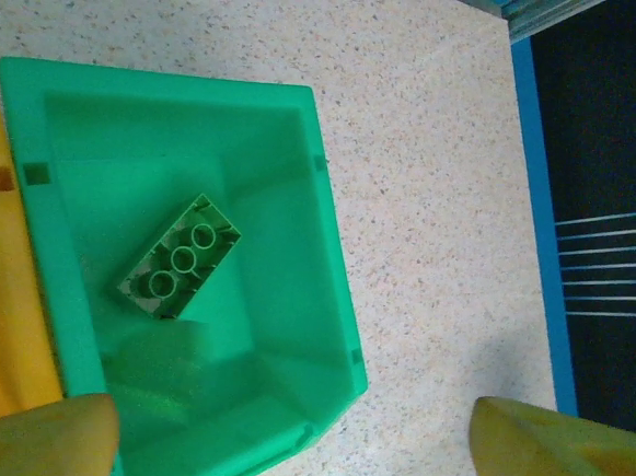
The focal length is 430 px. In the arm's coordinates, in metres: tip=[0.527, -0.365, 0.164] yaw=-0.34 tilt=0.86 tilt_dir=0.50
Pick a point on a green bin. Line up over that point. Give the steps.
Green bin: at (335, 274)
Where the gripper would land: (115, 361)
Error right in the picture ≈ 0.072 m
Error up in the picture ≈ 0.041 m
Picture right, in the arm's axes = (cos(yaw), sin(yaw)) = (cos(-0.34), sin(-0.34)) = (0.943, -0.333)
Picture up, in the arm's axes = (-sin(yaw), cos(yaw)) = (0.333, 0.943)
Move = error right * picture right + error up * picture up = 0.072 * (0.943, -0.333) + 0.041 * (0.333, 0.943) = (0.082, 0.015) m
Target = tip + move = (0.527, -0.365) + (0.082, 0.015) = (0.609, -0.350) m
Distance to move = sqrt(0.082^2 + 0.015^2) = 0.083 m
Already lined up (within 0.02 m)? 0.083 >= 0.02, so no
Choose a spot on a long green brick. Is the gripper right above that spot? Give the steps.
Long green brick: at (181, 258)
Where the gripper would land: (115, 361)
Error right in the picture ≈ 0.024 m
Error up in the picture ≈ 0.051 m
Picture right, in the arm's axes = (cos(yaw), sin(yaw)) = (cos(-0.34), sin(-0.34)) = (0.943, -0.333)
Picture up, in the arm's axes = (-sin(yaw), cos(yaw)) = (0.333, 0.943)
Move = error right * picture right + error up * picture up = 0.024 * (0.943, -0.333) + 0.051 * (0.333, 0.943) = (0.040, 0.040) m
Target = tip + move = (0.527, -0.365) + (0.040, 0.040) = (0.567, -0.325) m
Distance to move = sqrt(0.040^2 + 0.040^2) = 0.057 m
Lined up (within 0.02 m)? 0.057 >= 0.02, so no
